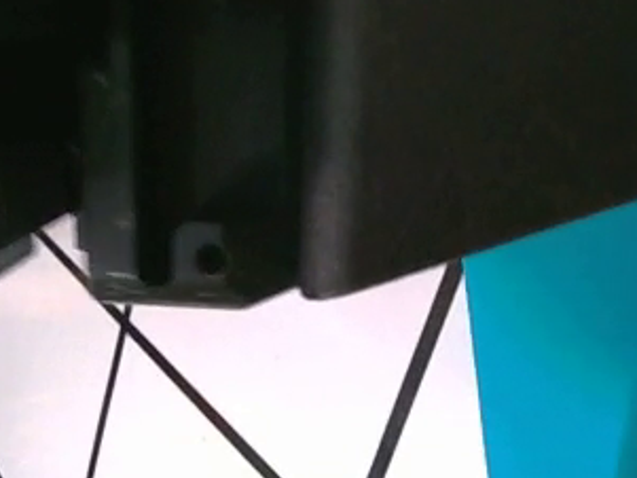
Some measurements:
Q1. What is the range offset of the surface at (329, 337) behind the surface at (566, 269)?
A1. 4.4 cm

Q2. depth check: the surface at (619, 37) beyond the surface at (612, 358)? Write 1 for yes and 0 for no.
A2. 0

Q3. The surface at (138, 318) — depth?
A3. 23.2 cm

